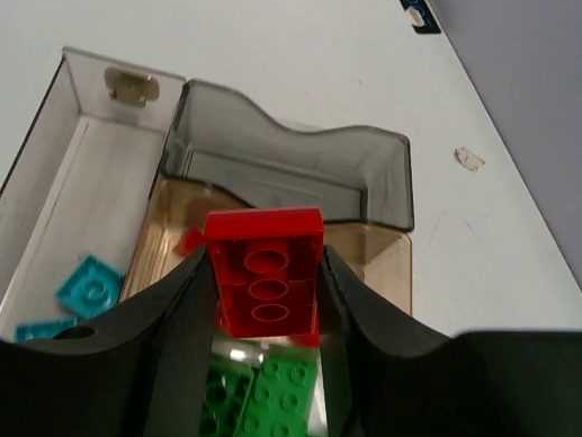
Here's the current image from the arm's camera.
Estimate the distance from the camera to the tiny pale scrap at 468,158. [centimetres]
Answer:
41.0
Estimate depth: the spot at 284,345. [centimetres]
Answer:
25.7
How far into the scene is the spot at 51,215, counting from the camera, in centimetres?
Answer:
29.3
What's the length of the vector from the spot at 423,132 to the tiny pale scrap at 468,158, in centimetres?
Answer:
4.9
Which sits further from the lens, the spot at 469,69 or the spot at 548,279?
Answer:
spot at 469,69
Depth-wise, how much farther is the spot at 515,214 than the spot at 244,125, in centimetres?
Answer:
7.6
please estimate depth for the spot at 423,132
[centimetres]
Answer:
40.9
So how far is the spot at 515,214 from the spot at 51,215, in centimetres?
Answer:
37.8
